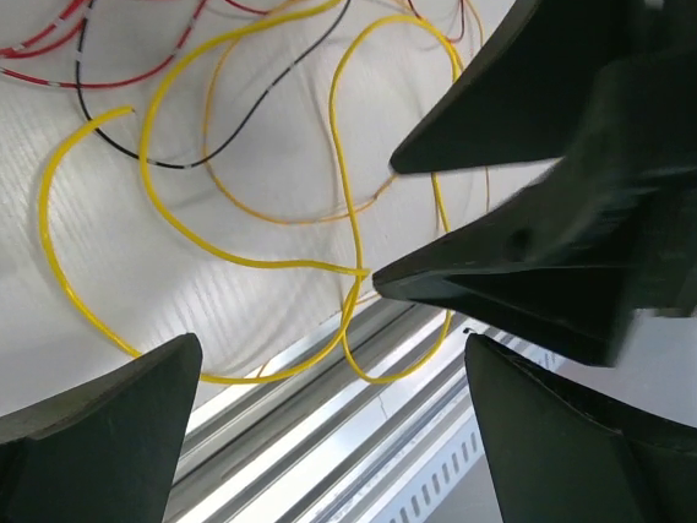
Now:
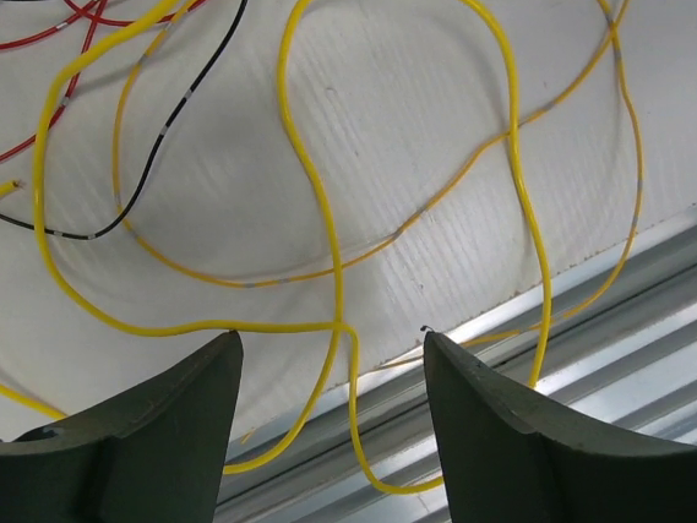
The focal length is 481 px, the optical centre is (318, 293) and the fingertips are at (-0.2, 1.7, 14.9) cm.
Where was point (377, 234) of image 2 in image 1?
[366, 195]
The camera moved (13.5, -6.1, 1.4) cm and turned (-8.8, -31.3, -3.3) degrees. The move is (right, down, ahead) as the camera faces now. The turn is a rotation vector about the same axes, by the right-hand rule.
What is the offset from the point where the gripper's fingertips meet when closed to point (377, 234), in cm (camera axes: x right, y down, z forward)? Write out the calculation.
In image 1: (366, 195)
Lens distortion: small
Without the rotation = (366, 195) rotated by (8.8, 31.3, 3.3) degrees = (704, 89)
Disparity in x = 704 - 377 = 327 px
Pixels from centre = 704 - 318 = 386 px
Depth = (focal length · move right - pixels from centre · move ahead) / disparity = (481 · 13.5 - 386 · 1.4) / 327 = (6493.5 - 540.4) / 327 = 5953.1 / 327 = 18.2 cm
Right of the camera = (x - centre x) · depth / focal length = (377 - 318) · 18.2 / 481 = 2.2 cm
Down from the camera = (y - centre y) · depth / focal length = (234 - 293) · 18.2 / 481 = -2.2 cm
From the fingertips = (right, down, depth) - fingertips = (2.2, -2.2, 18.2) - (-0.2, 1.7, 14.9) = (2.4, -3.9, 3.3) cm
Is that point where the fingertips would close? no
